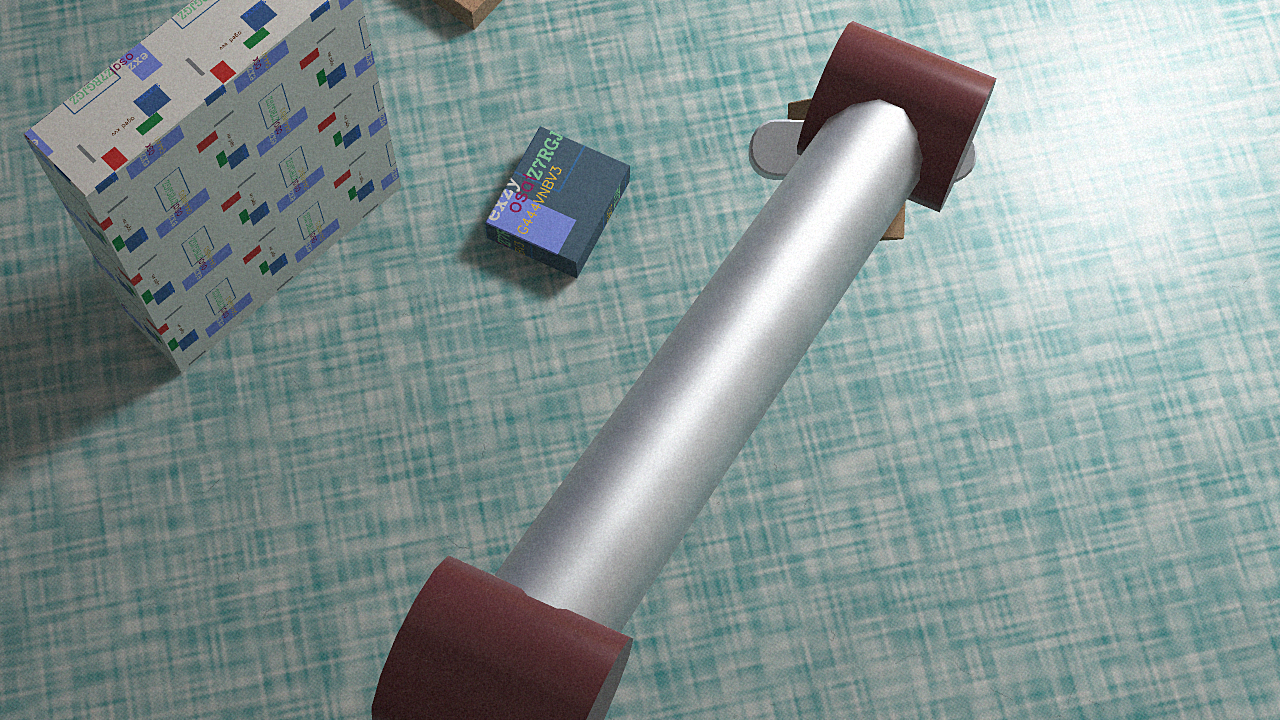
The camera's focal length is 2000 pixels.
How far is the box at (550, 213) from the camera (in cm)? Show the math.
Actual size ≈ 8.8 cm
Edge pixels: (528, 256), (587, 147)
Apparent size = √((587 − 528)² + (256 − 147)²) = 124 px
Depth = focal length × actual size / apparent size = 2000 × 8.8 / 124 = 141.9 cm
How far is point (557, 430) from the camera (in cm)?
135.0
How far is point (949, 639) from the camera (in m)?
1.301
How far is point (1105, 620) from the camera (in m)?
1.308
